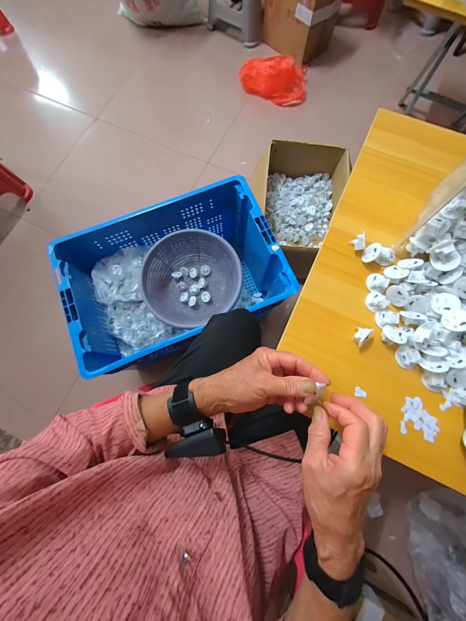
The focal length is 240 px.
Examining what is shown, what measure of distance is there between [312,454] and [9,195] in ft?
4.467

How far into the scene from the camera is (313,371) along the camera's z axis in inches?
11.68

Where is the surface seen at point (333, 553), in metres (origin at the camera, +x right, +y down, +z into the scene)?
(0.095, 0.230, 0.230)

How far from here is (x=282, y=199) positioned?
1.002m

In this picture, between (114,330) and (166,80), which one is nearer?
(114,330)

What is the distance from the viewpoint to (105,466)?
0.273 metres

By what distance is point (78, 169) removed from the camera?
115.0 cm

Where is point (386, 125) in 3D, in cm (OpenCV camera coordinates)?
(29.3, -35.3, 46.5)

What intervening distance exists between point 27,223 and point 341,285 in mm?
1302

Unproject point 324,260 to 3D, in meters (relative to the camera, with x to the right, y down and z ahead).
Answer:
(0.150, -0.082, 0.398)

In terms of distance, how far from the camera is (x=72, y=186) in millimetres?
1156

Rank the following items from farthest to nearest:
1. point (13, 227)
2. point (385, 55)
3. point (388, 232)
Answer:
point (385, 55)
point (13, 227)
point (388, 232)

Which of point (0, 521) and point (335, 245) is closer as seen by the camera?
point (0, 521)

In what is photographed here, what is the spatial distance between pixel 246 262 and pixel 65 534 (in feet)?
2.790

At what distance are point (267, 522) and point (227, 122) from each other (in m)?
1.441

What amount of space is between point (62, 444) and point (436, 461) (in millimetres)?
475

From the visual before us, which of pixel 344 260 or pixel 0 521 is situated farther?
pixel 344 260

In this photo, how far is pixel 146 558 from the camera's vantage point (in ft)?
0.762

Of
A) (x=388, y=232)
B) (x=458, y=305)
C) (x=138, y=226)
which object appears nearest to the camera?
(x=458, y=305)

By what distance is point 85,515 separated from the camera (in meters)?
0.240

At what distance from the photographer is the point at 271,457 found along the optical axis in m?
0.434

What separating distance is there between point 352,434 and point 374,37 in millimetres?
2004

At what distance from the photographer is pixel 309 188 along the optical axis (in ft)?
3.346
